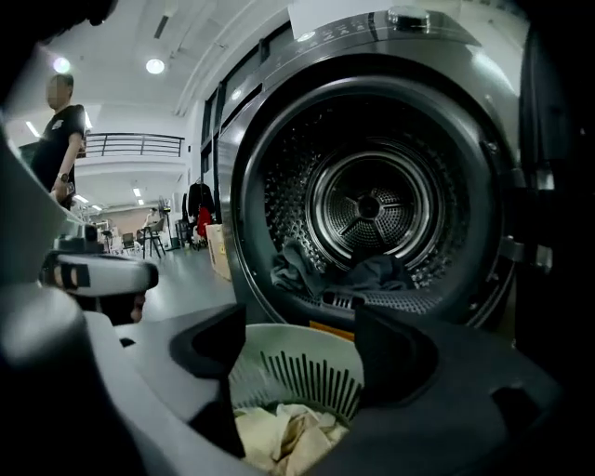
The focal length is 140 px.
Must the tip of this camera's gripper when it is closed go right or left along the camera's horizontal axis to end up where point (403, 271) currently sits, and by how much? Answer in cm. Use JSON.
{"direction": "right", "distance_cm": 29.3}

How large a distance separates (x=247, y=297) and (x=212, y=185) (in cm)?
346.7

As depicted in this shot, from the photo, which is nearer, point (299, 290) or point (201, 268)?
point (299, 290)

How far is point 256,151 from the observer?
0.789 feet

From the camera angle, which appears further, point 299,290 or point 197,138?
point 197,138

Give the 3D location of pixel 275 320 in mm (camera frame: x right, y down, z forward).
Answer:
(-43, 176, 263)

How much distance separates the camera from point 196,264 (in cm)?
161.4

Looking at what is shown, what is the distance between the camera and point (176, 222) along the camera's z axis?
332.1 centimetres

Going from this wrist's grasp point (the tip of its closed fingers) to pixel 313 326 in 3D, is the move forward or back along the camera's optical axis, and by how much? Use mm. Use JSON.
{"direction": "forward", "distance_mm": 115}

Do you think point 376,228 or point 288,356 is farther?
point 376,228

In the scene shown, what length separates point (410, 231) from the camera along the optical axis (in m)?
0.47

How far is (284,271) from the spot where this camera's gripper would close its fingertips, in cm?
16.7

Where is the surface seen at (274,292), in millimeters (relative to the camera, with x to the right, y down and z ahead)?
(-45, 119, 278)

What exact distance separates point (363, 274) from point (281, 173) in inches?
16.72

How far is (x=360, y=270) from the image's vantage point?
0.35 m

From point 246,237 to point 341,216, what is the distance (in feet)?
1.56

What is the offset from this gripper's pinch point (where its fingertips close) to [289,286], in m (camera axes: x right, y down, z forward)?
(-0.006, 0.046, 0.153)

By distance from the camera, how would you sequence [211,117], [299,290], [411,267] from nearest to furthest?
1. [299,290]
2. [411,267]
3. [211,117]

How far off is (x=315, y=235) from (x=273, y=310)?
464 millimetres

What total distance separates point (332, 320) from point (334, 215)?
52.4cm

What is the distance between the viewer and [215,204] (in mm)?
2862

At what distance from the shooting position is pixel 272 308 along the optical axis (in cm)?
27.9

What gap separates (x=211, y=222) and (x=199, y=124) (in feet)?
10.33

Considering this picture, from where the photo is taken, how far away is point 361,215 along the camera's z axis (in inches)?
22.89

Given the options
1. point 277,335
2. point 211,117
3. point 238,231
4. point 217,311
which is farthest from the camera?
point 211,117

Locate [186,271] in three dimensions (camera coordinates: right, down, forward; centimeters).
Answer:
(-132.3, 42.7, 140.0)

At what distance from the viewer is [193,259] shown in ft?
6.11
